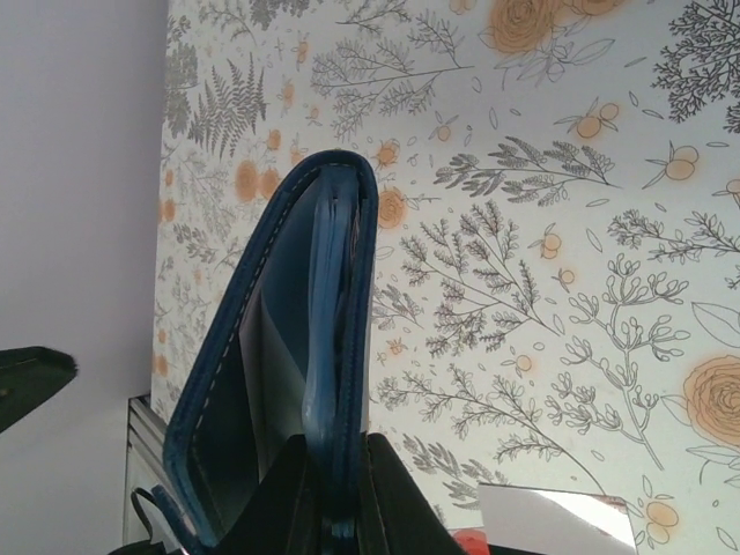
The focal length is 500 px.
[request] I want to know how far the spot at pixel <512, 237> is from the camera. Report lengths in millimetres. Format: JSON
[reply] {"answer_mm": 290}
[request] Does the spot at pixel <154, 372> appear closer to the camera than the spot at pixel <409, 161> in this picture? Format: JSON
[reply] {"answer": false}
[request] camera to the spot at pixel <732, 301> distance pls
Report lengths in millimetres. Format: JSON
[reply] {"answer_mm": 222}
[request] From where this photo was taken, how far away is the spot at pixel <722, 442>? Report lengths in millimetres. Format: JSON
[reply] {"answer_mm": 227}
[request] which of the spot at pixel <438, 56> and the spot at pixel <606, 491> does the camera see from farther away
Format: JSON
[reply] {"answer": "spot at pixel <438, 56>"}
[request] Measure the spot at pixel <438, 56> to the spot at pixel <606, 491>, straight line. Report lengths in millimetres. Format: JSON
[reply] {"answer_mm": 268}
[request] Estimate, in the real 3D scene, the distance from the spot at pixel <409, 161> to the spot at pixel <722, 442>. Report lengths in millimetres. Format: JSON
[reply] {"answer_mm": 227}
